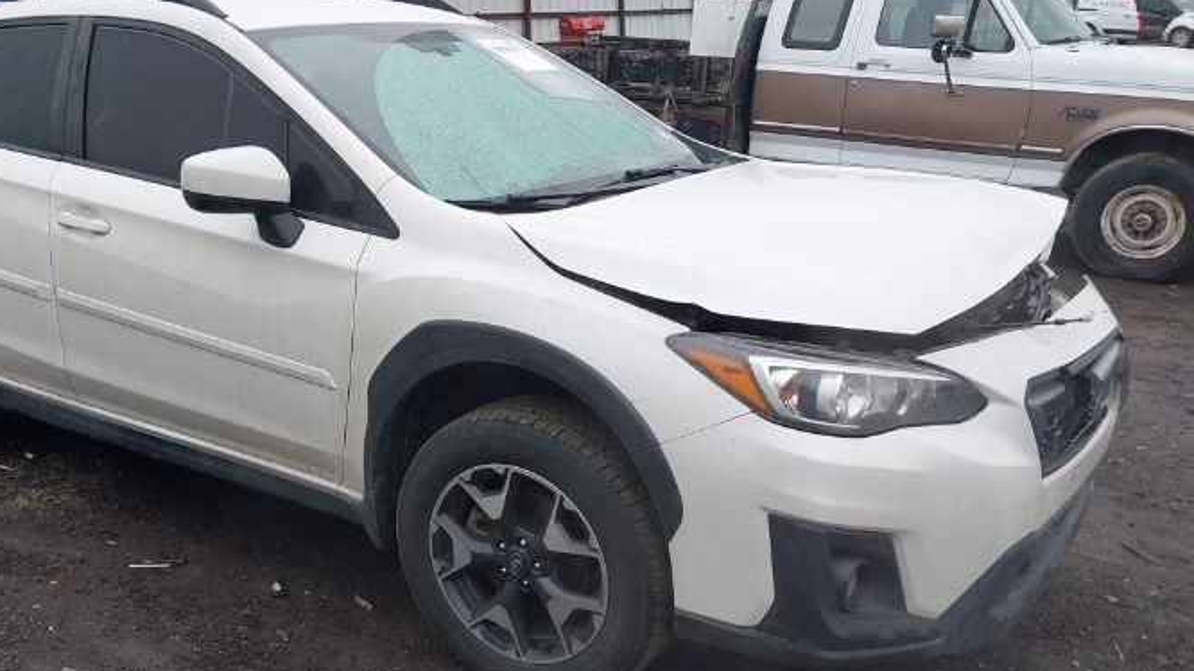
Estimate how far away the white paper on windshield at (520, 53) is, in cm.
410.5
